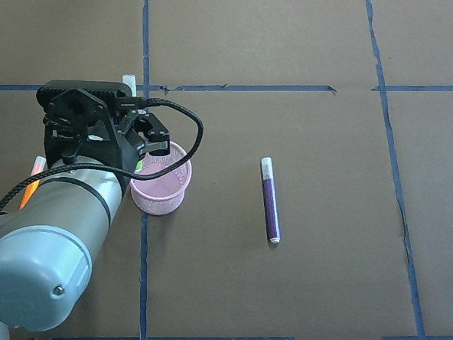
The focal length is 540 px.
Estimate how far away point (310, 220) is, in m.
0.821
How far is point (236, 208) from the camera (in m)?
0.825
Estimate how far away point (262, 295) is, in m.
0.785
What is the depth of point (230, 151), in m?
0.858
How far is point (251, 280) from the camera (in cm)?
78.6
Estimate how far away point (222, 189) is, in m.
0.834
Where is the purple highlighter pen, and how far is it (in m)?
(267, 164), 0.851 m
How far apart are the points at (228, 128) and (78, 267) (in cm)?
51.6
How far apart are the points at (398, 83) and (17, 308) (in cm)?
75.3
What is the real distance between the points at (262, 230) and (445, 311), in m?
0.285
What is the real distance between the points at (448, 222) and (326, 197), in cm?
18.8
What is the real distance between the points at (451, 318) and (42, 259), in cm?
65.7
